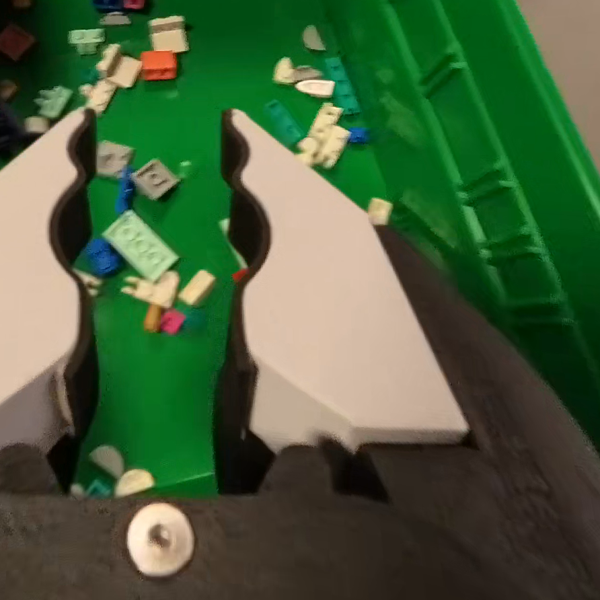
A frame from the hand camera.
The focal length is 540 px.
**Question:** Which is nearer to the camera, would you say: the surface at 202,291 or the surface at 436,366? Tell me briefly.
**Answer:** the surface at 436,366

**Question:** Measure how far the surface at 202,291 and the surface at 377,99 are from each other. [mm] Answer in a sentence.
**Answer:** It's about 122 millimetres.

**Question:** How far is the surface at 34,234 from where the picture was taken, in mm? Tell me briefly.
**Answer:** Estimated at 83 millimetres.

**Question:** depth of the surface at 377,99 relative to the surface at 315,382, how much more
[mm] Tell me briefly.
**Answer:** Estimated 181 millimetres.

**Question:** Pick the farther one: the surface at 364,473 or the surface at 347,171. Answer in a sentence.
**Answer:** The more distant is the surface at 347,171.

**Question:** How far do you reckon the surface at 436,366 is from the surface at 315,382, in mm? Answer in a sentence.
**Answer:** I get 17 millimetres.

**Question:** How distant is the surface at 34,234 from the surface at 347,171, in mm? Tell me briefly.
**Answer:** ~206 millimetres

